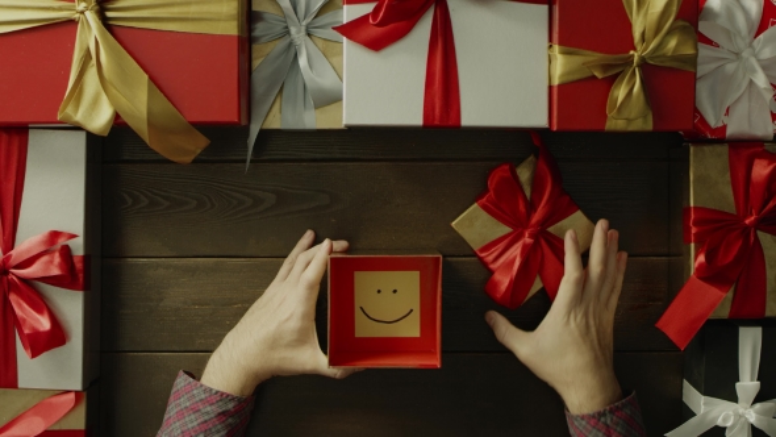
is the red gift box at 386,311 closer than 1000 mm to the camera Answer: Yes
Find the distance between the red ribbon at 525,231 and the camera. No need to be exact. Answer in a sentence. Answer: In camera coordinates, the red ribbon at 525,231 has a depth of 799 mm.
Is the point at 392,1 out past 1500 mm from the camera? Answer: No
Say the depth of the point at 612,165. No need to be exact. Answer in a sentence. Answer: Along the camera's viewing axis, the point at 612,165 is 829 mm out.
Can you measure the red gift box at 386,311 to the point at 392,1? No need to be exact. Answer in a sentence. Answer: The real-world distance between the red gift box at 386,311 and the point at 392,1 is approximately 289 mm.
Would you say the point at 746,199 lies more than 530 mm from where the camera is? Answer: Yes
